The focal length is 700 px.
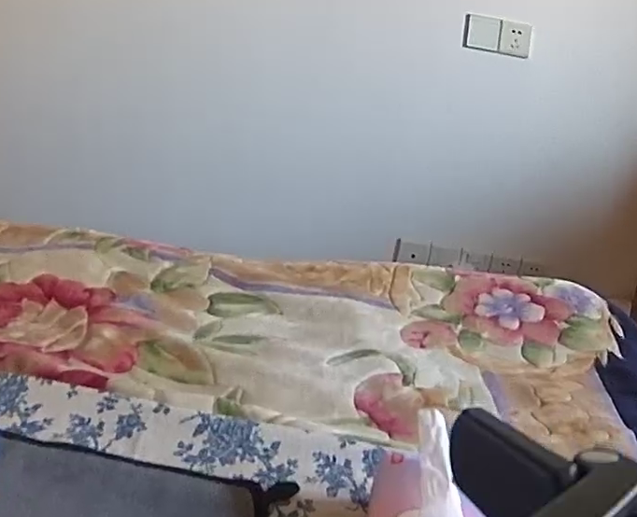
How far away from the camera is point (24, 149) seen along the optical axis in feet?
5.553

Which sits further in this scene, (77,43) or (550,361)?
(77,43)

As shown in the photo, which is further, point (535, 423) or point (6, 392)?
point (535, 423)

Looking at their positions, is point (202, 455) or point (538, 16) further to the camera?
point (538, 16)

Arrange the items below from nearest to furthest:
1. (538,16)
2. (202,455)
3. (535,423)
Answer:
(202,455)
(535,423)
(538,16)

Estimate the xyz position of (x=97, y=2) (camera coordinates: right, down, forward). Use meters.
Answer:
(-0.533, -0.638, 1.566)

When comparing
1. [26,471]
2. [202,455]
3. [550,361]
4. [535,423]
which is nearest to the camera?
[26,471]

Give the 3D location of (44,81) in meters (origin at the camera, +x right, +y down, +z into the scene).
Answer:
(-0.693, -0.457, 1.634)

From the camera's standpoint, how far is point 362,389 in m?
0.732

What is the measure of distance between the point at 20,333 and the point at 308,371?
1.095ft

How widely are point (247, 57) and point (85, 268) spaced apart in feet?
2.838

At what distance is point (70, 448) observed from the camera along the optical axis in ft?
1.692

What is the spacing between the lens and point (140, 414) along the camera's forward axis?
1.936 feet

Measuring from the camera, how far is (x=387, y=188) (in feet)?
5.553

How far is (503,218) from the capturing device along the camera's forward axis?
1.702 meters

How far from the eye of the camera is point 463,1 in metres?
1.546

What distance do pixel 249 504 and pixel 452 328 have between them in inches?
18.94

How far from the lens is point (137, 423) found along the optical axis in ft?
1.900

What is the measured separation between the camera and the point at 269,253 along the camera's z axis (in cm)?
175.3

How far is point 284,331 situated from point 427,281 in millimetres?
258

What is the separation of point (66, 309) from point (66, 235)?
21.9cm

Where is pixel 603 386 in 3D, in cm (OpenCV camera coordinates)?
(35.9, 15.8, 80.3)

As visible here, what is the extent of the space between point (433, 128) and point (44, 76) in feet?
3.238
